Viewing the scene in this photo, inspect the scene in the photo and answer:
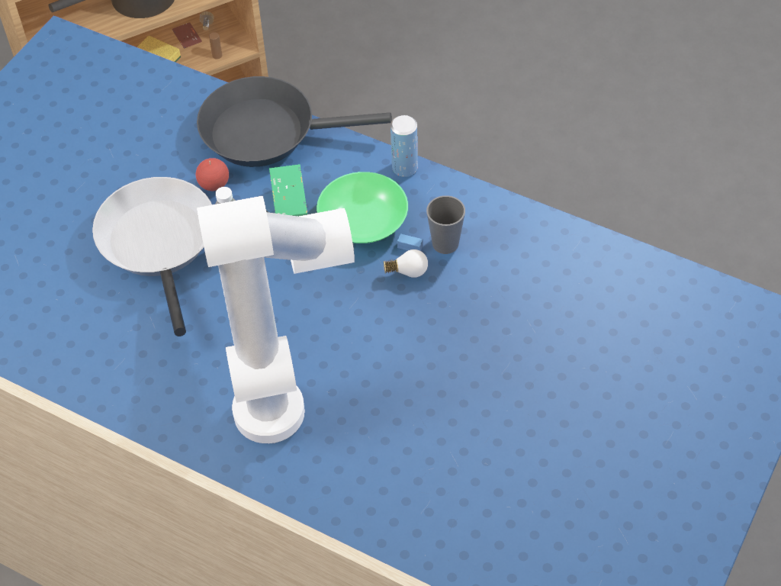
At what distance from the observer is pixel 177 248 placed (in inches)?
108.88

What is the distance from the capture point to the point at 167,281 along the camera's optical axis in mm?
2659

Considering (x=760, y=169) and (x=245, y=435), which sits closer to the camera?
(x=245, y=435)

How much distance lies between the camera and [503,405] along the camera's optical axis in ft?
8.33

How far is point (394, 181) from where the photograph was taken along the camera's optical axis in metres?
2.80

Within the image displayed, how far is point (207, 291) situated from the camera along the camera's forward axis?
106.58 inches

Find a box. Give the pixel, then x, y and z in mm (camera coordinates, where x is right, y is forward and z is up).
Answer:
(288, 191), at (-201, 2763, 201)

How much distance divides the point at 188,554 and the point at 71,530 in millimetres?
380

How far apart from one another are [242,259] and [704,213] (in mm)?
2080

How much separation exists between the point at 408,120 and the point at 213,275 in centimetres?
48.9

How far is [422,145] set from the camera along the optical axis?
415.1cm

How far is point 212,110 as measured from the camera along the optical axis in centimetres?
295.7

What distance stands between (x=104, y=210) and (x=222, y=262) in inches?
25.39

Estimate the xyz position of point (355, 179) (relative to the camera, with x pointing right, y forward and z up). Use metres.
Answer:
(-0.071, 2.822, 0.228)

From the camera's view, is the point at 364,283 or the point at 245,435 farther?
the point at 364,283

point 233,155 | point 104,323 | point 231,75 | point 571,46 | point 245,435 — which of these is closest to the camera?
point 245,435

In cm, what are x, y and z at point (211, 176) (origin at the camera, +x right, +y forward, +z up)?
(-35.8, 280.9, 23.3)

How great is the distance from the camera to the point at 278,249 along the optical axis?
229.7cm

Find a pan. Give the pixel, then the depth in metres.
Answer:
(264, 120), 2.961 metres
